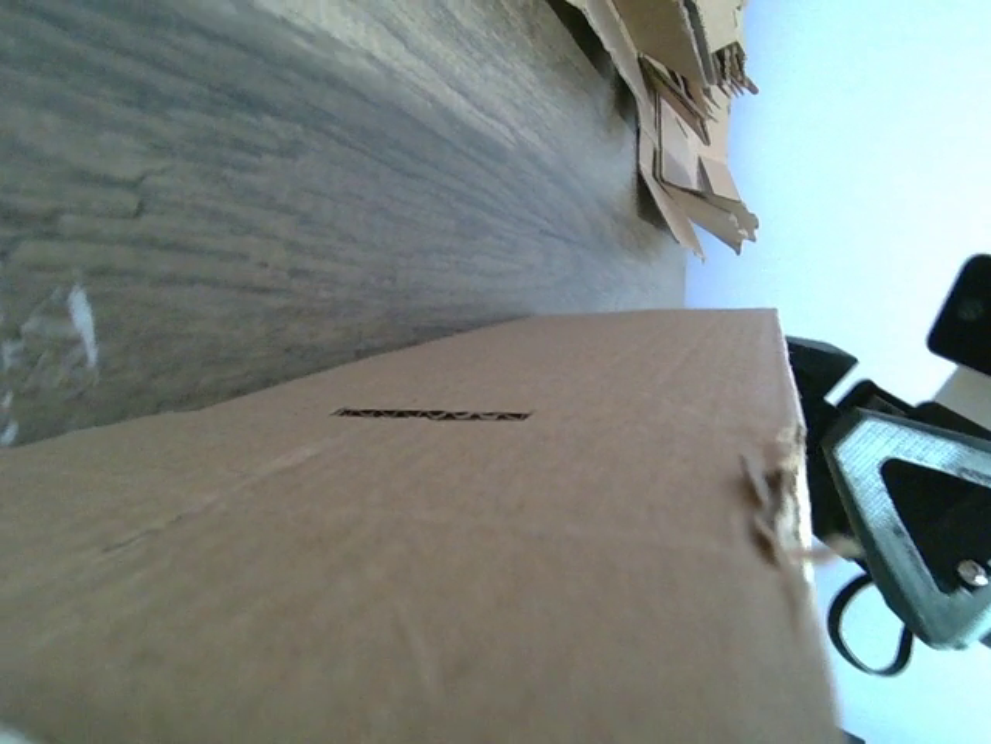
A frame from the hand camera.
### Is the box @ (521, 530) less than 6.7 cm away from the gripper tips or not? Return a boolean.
True

